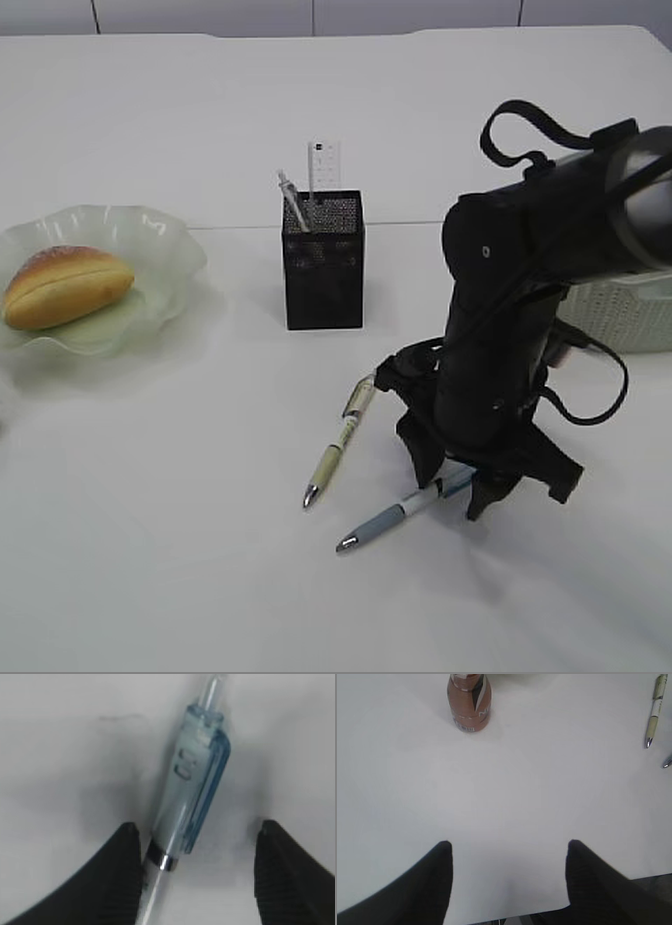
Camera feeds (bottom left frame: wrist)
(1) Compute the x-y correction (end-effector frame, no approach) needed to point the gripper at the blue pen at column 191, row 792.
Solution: About 1 mm to the left and 18 mm up.
